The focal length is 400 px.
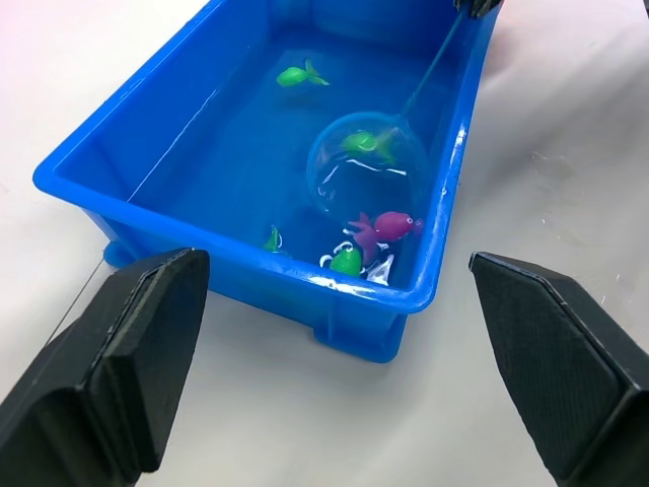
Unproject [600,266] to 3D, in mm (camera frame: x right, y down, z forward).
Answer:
(180, 16, 252)

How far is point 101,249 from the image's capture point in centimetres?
23.2

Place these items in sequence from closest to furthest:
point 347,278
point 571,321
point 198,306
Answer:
point 571,321 → point 198,306 → point 347,278

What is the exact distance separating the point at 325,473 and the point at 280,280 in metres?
0.096

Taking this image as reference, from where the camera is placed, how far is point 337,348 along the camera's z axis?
21.3cm

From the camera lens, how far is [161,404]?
0.225 ft

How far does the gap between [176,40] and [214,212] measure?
0.106m

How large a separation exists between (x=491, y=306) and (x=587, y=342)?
3.0cm

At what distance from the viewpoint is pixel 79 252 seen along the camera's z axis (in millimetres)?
235

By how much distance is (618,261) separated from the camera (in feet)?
0.831

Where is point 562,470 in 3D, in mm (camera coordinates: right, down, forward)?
(41, 39, 67)

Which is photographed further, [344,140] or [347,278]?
[344,140]

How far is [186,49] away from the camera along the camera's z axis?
0.244m

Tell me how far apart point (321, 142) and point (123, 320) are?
0.664 ft

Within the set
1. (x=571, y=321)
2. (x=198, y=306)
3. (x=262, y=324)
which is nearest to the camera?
(x=571, y=321)

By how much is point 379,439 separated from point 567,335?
15.0cm

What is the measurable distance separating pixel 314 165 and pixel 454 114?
8.6cm

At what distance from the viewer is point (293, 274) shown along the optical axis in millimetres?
155

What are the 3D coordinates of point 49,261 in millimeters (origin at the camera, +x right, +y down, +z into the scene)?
(-163, 12, 234)

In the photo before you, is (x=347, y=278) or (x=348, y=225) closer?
(x=347, y=278)

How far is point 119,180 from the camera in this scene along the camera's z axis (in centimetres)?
22.4

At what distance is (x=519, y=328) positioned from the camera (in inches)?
3.11

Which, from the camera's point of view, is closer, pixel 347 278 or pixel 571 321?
pixel 571 321
